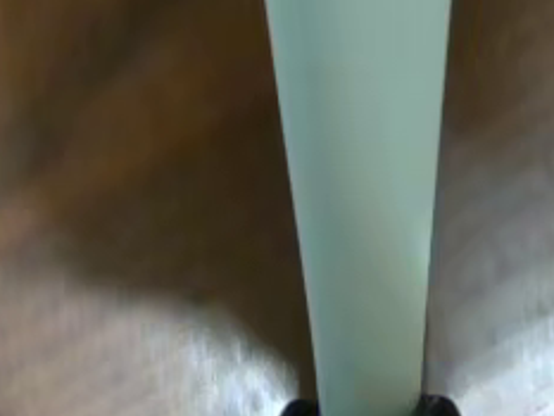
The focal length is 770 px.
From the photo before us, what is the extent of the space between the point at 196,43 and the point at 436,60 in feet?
0.087

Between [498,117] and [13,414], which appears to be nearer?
[498,117]

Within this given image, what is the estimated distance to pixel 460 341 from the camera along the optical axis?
97mm

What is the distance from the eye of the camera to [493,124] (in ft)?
0.281

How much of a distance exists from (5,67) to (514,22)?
0.057 m

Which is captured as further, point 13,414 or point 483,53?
point 13,414

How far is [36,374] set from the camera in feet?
0.350

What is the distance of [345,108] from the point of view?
85 mm

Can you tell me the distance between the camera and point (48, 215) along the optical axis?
0.097m

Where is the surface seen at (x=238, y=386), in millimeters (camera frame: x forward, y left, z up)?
(104, 5, -23)

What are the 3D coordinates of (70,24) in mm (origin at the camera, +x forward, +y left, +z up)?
(87, 22, 20)

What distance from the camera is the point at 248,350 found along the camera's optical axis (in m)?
0.101

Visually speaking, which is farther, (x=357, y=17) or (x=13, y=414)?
(x=13, y=414)

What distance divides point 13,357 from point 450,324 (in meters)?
0.057

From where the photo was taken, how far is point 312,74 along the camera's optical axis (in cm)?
8.4

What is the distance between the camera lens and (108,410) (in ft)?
0.354

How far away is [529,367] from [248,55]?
2.09 inches

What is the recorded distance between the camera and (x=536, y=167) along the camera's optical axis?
0.286ft

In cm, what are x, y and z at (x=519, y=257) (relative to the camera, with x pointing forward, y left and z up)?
(9.2, -3.0, -0.6)

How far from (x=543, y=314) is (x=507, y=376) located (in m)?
0.010

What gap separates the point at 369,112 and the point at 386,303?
0.080ft
